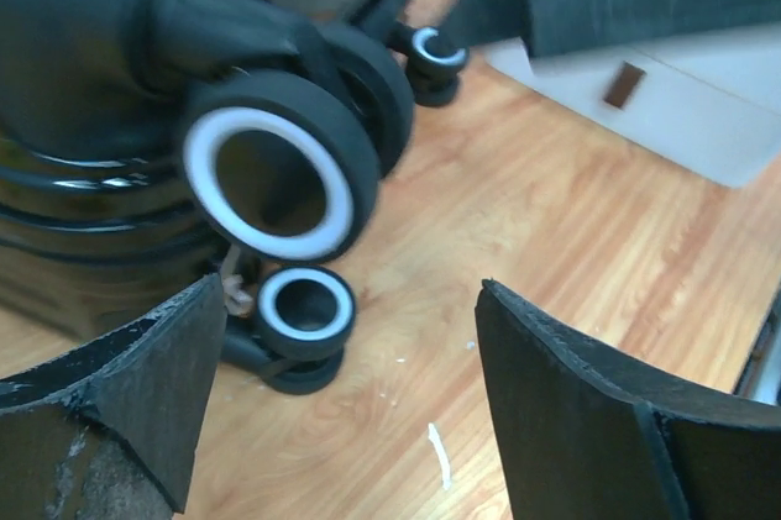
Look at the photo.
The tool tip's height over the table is 15.8 cm.
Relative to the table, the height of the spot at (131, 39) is 20.5 cm.
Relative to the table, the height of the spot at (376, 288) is 0.0 cm.
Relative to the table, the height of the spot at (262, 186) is 18.2 cm.
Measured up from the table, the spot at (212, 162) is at 18.4 cm.
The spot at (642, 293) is 0.0 cm above the table.
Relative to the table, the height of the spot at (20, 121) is 17.5 cm.
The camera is 28.3 cm above the table.
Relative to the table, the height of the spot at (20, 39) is 20.0 cm.
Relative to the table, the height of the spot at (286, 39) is 21.1 cm.
